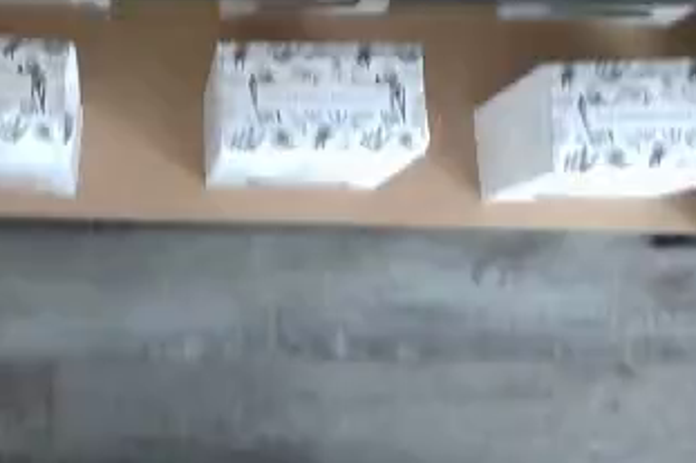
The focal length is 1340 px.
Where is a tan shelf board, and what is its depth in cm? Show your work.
Pixel: (146, 54)
Edge pixels: (85, 218), (89, 14)
Span in pixels = √((89 - 85)² + (218 - 14)²) = 204 px
Physical span ≈ 14.7 cm
Distance from the camera = focal length × physical span / span in pixels = 1340 × 14.7 / 204 = 96.6 cm
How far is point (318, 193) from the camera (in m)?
0.949
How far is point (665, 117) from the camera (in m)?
0.777
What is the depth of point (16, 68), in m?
0.782
